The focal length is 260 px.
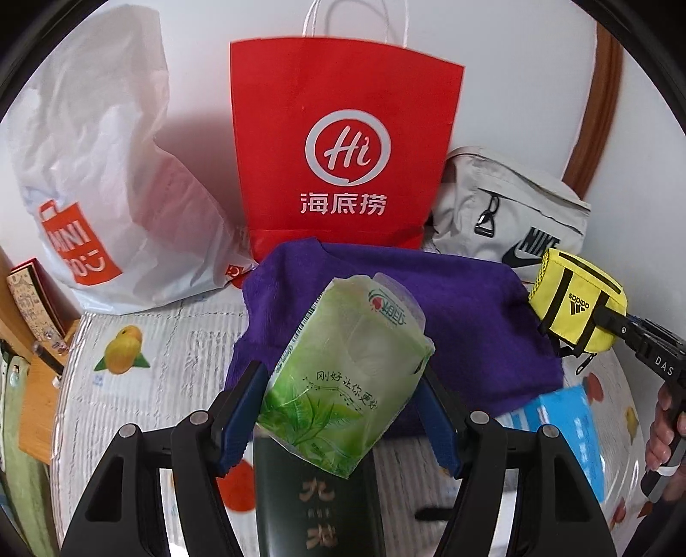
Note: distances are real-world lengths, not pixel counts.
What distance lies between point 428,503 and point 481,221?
347 mm

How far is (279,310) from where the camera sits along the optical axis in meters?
0.255

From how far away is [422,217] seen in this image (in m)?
0.303

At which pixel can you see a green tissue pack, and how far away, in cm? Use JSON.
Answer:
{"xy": [343, 377], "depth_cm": 9.4}

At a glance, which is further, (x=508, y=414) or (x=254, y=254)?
(x=254, y=254)

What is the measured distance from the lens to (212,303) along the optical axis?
11.20 inches

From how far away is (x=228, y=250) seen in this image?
30.2 centimetres

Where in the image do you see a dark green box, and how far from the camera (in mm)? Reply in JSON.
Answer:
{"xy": [317, 505], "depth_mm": 121}

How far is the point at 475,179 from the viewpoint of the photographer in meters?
0.306

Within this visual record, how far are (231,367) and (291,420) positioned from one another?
0.113 metres

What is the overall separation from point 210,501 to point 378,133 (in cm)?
28.2

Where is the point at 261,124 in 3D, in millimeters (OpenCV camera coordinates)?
(-73, -163, 200)

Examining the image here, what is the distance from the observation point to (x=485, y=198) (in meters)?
0.311

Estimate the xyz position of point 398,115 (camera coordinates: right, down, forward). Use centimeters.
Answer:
(5.8, -17.6, 20.6)

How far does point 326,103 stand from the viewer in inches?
7.58

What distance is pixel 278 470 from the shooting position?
0.134 meters

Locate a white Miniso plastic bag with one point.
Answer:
(94, 179)

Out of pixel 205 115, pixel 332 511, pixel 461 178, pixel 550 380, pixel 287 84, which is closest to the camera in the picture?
pixel 332 511

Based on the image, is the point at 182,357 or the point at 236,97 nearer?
the point at 236,97

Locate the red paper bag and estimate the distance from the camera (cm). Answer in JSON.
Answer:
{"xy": [343, 142], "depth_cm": 22.4}

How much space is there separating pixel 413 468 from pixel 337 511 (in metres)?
0.101
